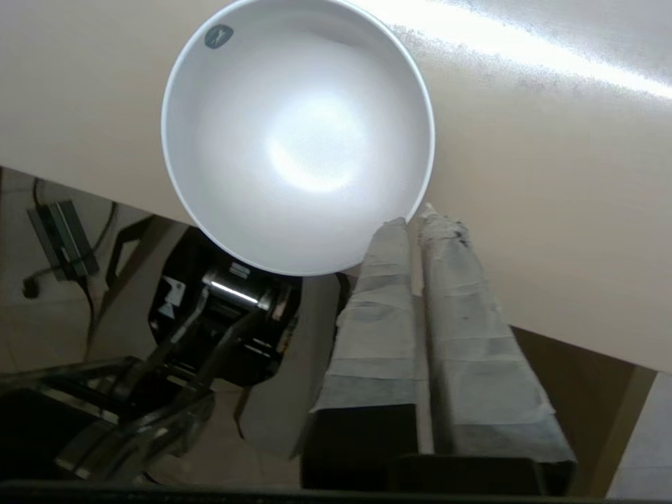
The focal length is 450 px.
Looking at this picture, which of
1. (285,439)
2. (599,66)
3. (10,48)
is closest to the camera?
(599,66)

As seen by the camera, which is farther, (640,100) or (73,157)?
(73,157)

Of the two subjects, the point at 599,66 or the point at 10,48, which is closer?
the point at 599,66

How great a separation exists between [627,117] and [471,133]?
2.85 inches

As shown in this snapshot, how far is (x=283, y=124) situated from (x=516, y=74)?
11.4 centimetres

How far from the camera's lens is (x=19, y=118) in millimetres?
241

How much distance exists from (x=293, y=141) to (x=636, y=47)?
16.4 cm

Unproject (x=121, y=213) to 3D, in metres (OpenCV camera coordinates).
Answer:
(-0.526, -0.094, 1.163)

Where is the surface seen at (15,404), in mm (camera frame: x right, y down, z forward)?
(-308, 148, 462)

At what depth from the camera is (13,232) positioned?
1226 mm

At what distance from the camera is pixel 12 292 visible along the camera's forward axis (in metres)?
1.276

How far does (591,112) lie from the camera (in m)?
0.197

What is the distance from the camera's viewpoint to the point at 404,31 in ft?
0.665

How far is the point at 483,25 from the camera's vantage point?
0.195 metres

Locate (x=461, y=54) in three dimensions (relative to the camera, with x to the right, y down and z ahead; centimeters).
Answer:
(5.8, -9.0, 20.0)

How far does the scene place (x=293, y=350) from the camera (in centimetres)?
100.9

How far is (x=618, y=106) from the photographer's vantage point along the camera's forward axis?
0.194 metres

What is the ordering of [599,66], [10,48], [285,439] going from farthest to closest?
[285,439]
[10,48]
[599,66]

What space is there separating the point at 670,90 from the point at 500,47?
0.264 ft

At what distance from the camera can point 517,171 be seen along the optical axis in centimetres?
20.9

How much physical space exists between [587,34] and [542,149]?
5.3 cm

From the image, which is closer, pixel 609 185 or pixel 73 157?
pixel 609 185

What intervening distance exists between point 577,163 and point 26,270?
139.6cm
